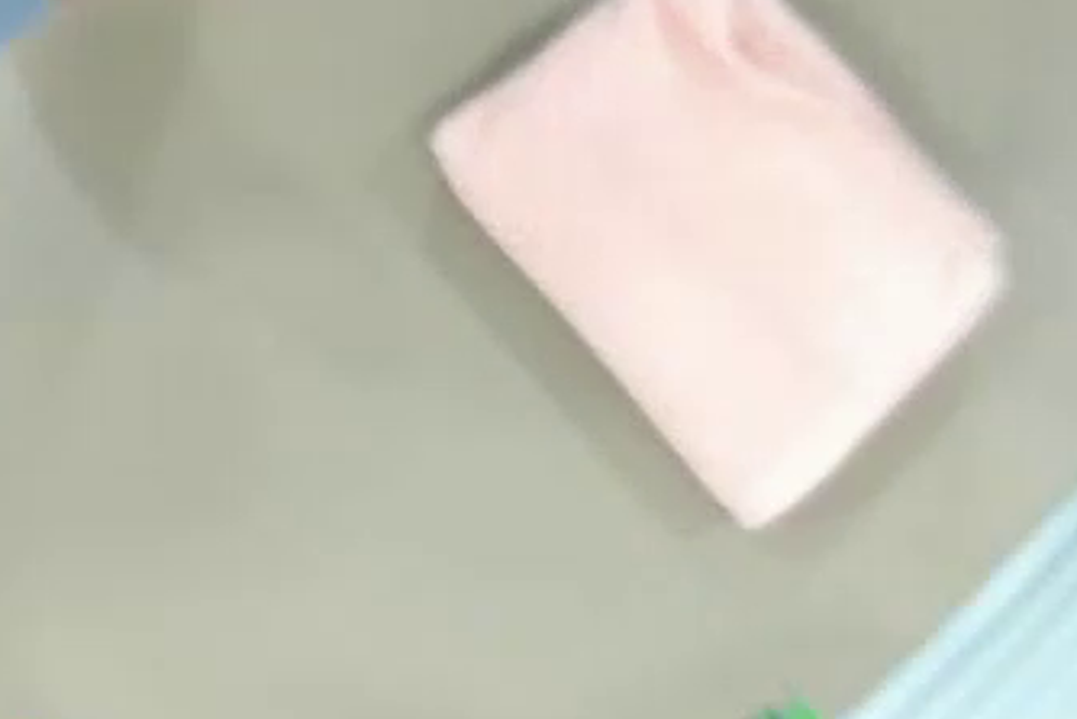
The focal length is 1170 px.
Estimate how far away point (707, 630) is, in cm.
60.9
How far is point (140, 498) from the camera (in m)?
0.609
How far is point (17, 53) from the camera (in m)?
0.630
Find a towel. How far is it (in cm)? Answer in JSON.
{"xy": [691, 175], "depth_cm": 57.8}
